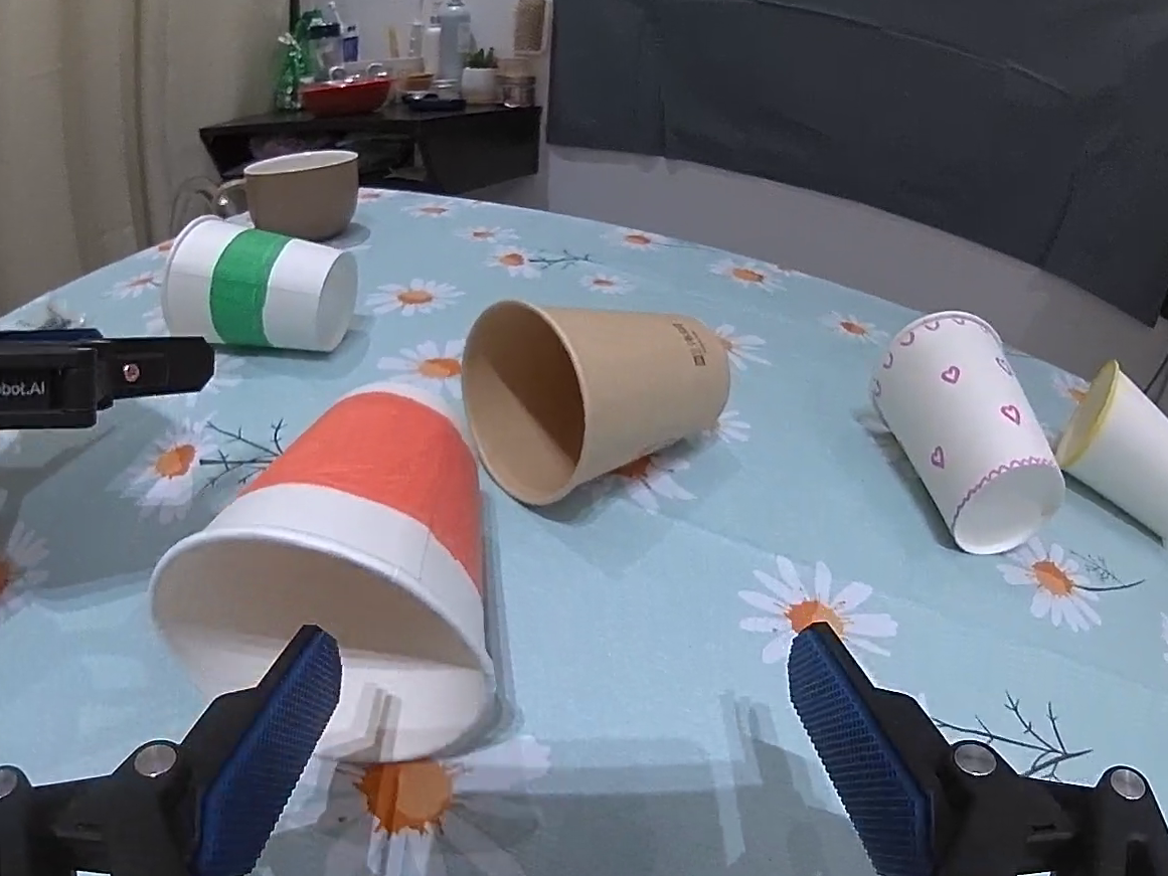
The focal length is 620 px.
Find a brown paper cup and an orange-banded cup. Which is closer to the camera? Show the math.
Brown paper cup: at (590, 400), depth ≈ 18.4 cm
Orange-banded cup: at (348, 541), depth ≈ 10.8 cm
Compare the depths: 10.8 < 18.4
Closer: orange-banded cup
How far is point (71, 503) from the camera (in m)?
0.199
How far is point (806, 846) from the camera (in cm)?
12.4
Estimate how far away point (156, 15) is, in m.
0.769
